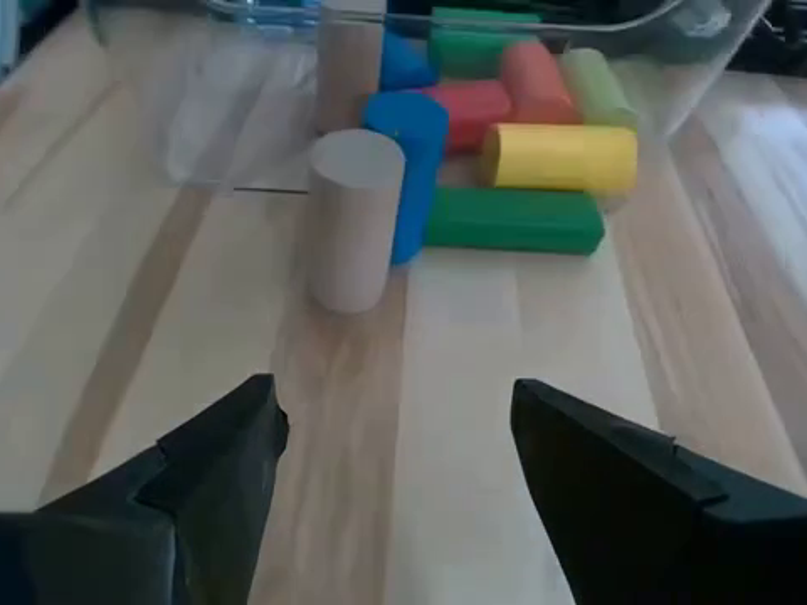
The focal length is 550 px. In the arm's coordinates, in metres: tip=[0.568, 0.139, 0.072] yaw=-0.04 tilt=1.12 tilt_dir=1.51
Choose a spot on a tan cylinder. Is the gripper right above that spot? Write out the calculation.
Tan cylinder: at (353, 219)
Spot straight below the gripper: (377, 528)
Offset right in the image ≈ -0.009 m
Offset up in the image ≈ 0.076 m
Image right, in the arm's axes = (cos(yaw), sin(yaw)) = (cos(-0.04), sin(-0.04)) = (0.999, -0.040)
Image up, in the arm's axes = (-sin(yaw), cos(yaw)) = (0.040, 0.999)
Move = offset right · image right + offset up · image up = -0.009 · (0.999, -0.040) + 0.076 · (0.040, 0.999) = (-0.006, 0.076) m
Target = tip + move = (0.568, 0.139) + (-0.006, 0.076) = (0.562, 0.215) m
Distance to move = √((-0.006)² + 0.076²) = 0.076 m
Lined up (within 0.02 m)? 0.076 ≥ 0.02, so no
